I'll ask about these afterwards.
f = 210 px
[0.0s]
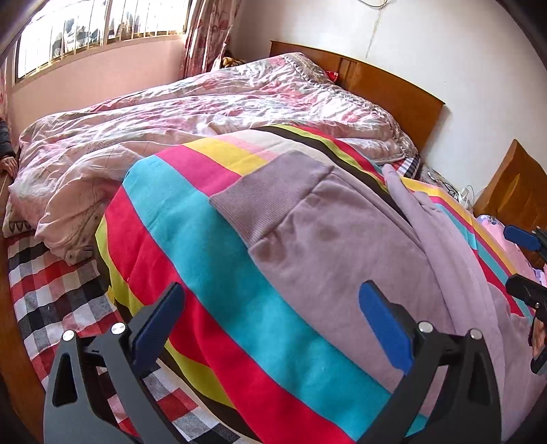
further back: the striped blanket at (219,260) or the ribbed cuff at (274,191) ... The ribbed cuff.
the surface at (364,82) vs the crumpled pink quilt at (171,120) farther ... The surface at (364,82).
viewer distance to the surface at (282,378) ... 13 centimetres.
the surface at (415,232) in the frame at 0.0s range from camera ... 23 centimetres.
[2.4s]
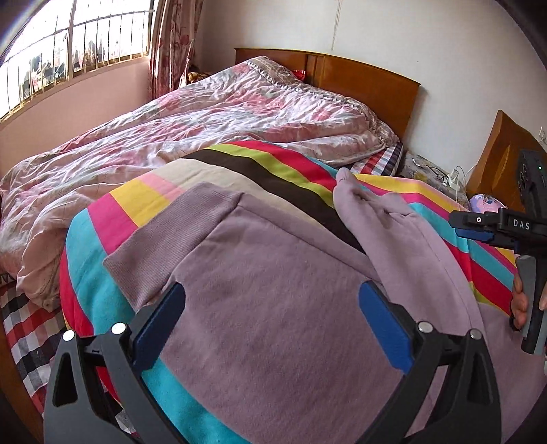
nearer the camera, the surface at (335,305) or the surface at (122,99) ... The surface at (335,305).
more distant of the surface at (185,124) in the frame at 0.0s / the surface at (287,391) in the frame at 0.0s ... The surface at (185,124) in the frame at 0.0s.
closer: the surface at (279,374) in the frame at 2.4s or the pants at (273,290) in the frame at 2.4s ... The surface at (279,374) in the frame at 2.4s.
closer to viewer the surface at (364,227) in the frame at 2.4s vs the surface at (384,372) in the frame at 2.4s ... The surface at (384,372) in the frame at 2.4s.
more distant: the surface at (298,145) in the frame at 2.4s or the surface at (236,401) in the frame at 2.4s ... The surface at (298,145) in the frame at 2.4s.
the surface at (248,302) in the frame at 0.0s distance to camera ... 16 centimetres.
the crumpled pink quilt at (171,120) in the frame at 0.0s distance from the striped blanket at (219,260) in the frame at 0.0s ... 54 centimetres.
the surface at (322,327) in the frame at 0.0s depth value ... 14 centimetres.
